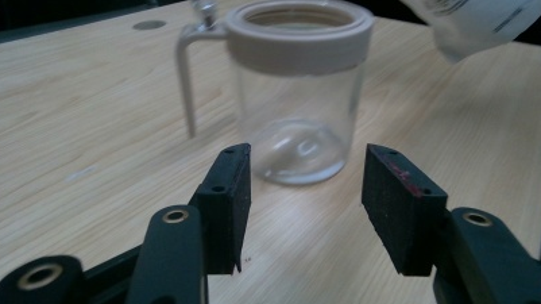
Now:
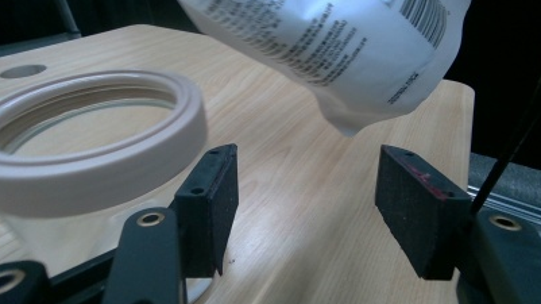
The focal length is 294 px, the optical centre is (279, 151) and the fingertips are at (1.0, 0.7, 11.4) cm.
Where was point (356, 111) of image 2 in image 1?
[465, 39]
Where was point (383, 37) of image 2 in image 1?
out of view
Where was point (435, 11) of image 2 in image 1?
out of view
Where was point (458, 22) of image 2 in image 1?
out of view
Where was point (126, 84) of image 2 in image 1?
[312, 10]
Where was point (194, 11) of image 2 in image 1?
out of view
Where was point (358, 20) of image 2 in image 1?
out of view
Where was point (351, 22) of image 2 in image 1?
out of view
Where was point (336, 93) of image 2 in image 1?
[455, 22]
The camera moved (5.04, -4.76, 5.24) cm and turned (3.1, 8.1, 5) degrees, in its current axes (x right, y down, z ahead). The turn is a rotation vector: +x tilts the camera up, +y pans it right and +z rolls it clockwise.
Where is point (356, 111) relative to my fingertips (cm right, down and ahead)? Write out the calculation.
Match in image 1: (465, 39)
Lens distortion: small
Corrected for the turn = (465, 39) rotated by (-3.1, -8.1, -5) degrees = (400, 51)
Disparity in y = 51 - 111 = -60 px
Pixels from centre = 51 - 151 = -100 px
Depth = (focal length * move down - pixels from centre * move ahead) / disparity = (294 * (-4.76) - (-100) * 5.24) / (-60) = (-1399.44 - (-524)) / (-60) = -875.44 / (-60) = 14.6 cm
Right of the camera = (x - centre x) * depth / focal length = (356 - 279) * 14.6 / 294 = 3.8 cm
Down from the camera = (y - centre y) * depth / focal length = (111 - 151) * 14.6 / 294 = -2.0 cm
From the fingertips = (right, down, depth) - fingertips = (3.8, -2.0, 14.6) - (1.0, 0.7, 11.4) = (2.8, -2.7, 3.2) cm
Between the fingers? no
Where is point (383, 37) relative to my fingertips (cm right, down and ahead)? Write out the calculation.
Match in image 1: out of view, so can't triangulate
Depth by eye ≈ 12.9 cm
Right of the camera = (x - centre x) * depth / focal length = (383 - 279) * 12.9 / 294 = 4.6 cm
Down from the camera = (y - centre y) * depth / focal length = (37 - 151) * 12.9 / 294 = -5.0 cm
From the fingertips = (right, down, depth) - fingertips = (4.6, -5.0, 12.9) - (1.0, 0.7, 11.4) = (3.6, -5.7, 1.5) cm
Between the fingers? no
